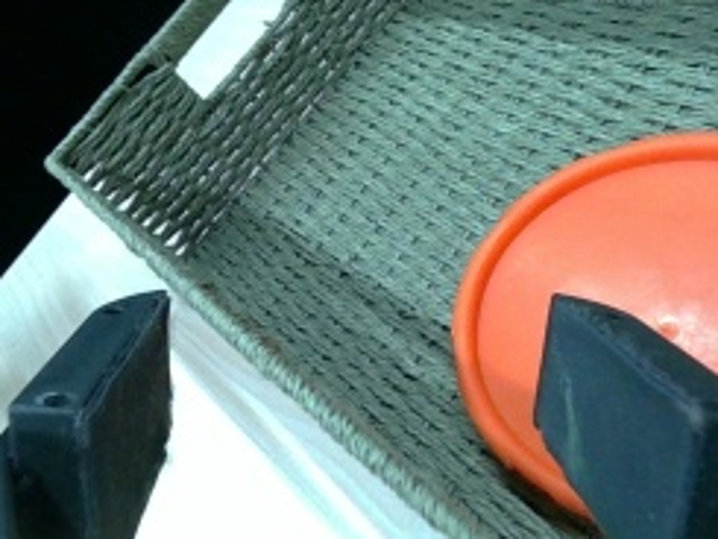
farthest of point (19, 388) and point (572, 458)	Point (19, 388).
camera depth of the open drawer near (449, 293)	No open drawer in view.
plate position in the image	(698, 300)
